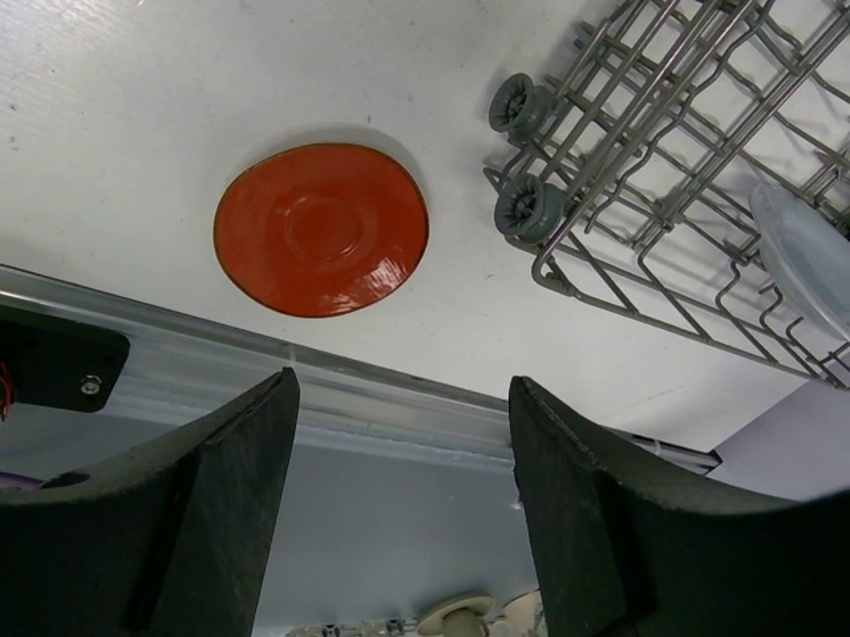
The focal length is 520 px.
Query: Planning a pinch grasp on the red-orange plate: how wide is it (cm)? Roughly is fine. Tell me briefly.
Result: Close to 12 centimetres.
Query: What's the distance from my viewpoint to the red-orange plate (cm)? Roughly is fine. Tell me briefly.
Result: About 30 centimetres from the camera.
